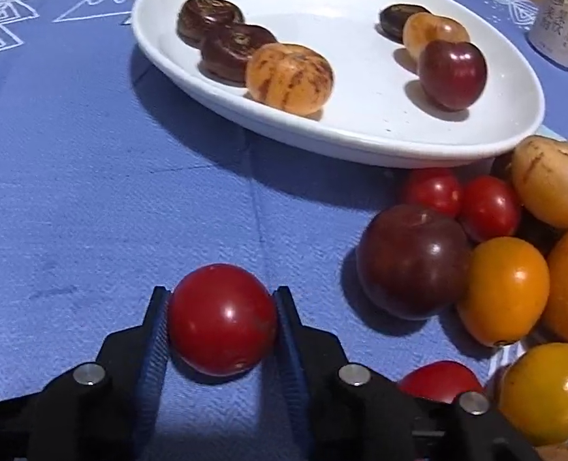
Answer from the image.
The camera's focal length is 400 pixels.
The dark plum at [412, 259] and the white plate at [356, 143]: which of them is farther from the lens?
The white plate

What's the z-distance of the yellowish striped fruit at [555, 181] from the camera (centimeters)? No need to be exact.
13 centimetres

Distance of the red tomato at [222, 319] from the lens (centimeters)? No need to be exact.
10 centimetres

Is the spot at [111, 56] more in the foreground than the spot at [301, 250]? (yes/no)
No

